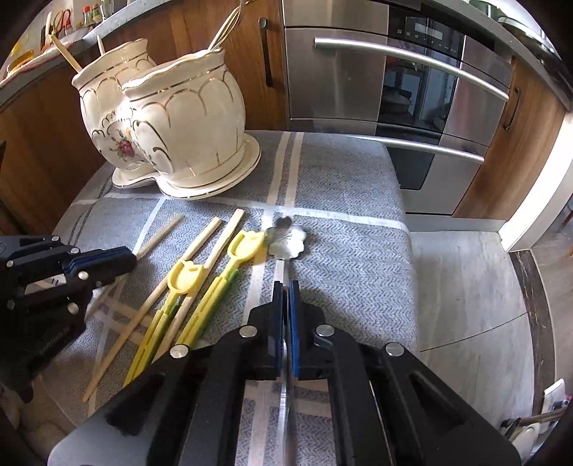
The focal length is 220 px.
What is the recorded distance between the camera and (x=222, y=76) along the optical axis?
0.387 feet

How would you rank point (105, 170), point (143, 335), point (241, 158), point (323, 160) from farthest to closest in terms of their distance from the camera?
point (105, 170), point (323, 160), point (241, 158), point (143, 335)

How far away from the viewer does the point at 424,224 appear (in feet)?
2.32

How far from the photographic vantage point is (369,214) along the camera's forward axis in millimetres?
162

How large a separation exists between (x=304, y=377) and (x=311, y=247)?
93 mm

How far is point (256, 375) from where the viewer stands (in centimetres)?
6.7

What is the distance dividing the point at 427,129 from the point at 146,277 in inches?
23.95

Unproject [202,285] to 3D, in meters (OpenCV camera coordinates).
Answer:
(-0.054, 0.034, 0.137)

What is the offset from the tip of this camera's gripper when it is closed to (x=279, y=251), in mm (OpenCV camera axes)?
(-4, -26, 18)

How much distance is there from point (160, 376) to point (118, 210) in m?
0.21

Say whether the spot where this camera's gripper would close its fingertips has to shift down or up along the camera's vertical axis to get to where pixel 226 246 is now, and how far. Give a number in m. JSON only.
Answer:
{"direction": "up", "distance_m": 0.029}

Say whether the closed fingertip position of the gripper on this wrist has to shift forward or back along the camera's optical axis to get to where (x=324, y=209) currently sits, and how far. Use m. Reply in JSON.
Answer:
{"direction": "forward", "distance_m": 0.038}

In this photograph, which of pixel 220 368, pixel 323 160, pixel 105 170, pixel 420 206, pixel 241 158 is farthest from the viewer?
pixel 420 206

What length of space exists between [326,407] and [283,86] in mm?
487

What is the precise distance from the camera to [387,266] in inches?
5.29

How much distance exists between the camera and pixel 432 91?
33.0 centimetres

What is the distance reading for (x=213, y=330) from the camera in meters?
0.12

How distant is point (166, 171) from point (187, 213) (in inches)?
1.72

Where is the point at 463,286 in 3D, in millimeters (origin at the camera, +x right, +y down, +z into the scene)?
(672, 193, 606)

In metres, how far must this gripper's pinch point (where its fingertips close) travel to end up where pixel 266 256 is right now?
0.03

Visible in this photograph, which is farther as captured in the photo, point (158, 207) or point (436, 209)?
point (436, 209)

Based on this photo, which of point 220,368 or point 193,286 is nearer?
point 220,368

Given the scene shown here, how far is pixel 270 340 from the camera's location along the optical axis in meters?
0.08

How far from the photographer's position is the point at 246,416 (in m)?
0.09

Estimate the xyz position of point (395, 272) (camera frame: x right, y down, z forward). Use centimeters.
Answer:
(7.4, 2.5, 13.1)

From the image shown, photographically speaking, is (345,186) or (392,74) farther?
(392,74)

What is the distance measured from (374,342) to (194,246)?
137 millimetres
